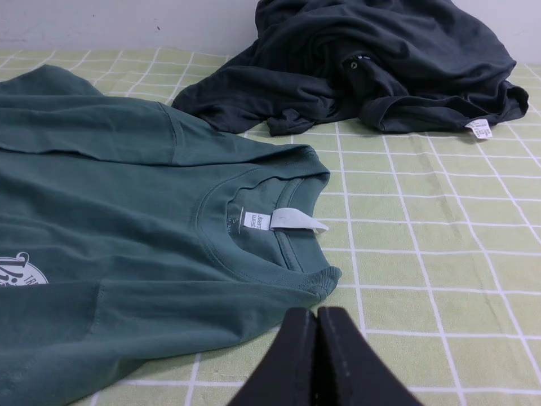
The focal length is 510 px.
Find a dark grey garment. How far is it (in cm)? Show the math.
Location: (400, 64)
Endpoints: (221, 67), (513, 67)
Size in the image = 513 - 221 = 292 px
True size: about 31.0 cm
Distance = focal length * true size / size in the image = 510 * 31.0 / 292 = 54.1 cm
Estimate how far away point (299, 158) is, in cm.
48.0
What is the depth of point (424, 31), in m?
0.554
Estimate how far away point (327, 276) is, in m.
0.343
